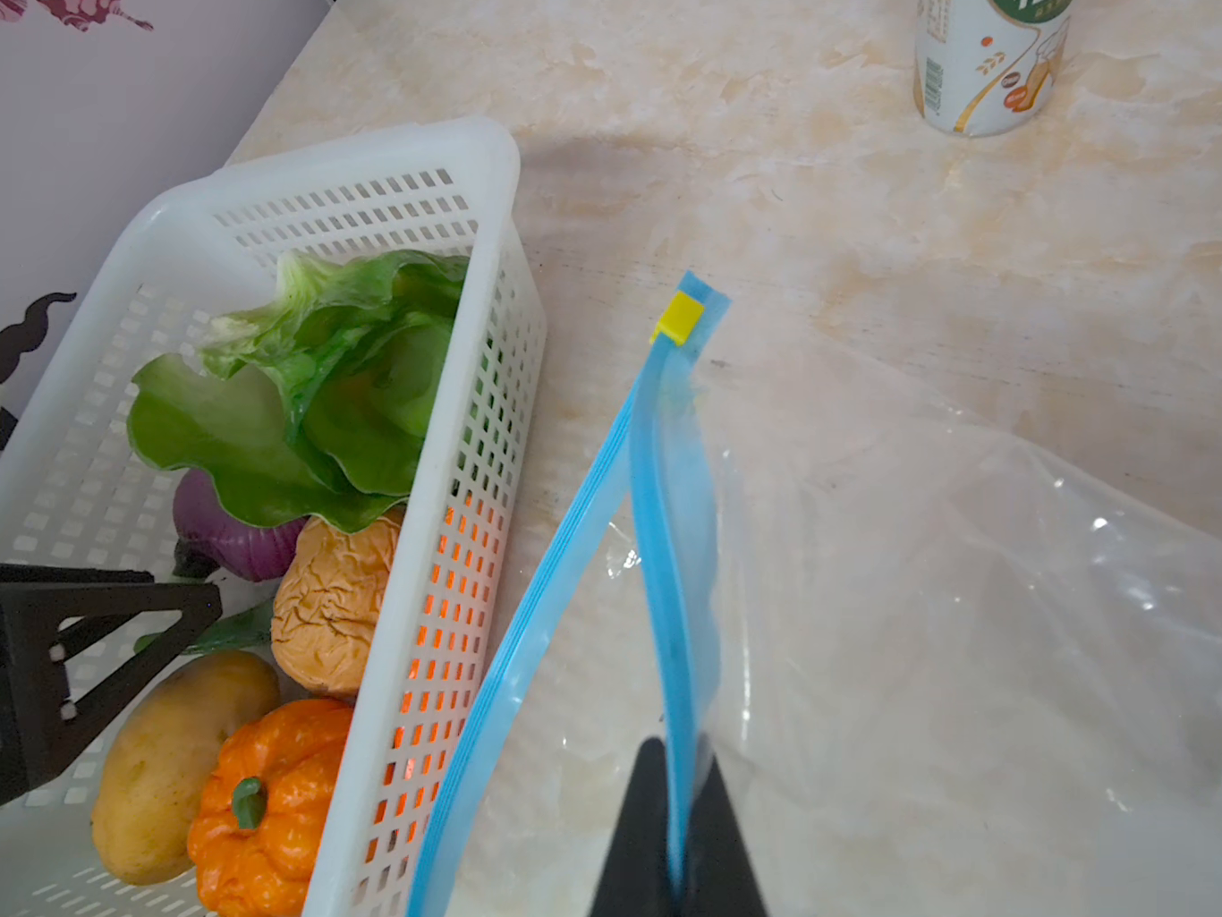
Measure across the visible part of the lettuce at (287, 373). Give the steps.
True size ≈ 11.4 cm
Edge pixels: (251, 524), (316, 258)
Size in pixels = √((316 − 251)² + (524 − 258)²) = 274 px
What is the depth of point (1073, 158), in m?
0.288
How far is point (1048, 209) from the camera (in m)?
0.283
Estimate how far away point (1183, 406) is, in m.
0.236
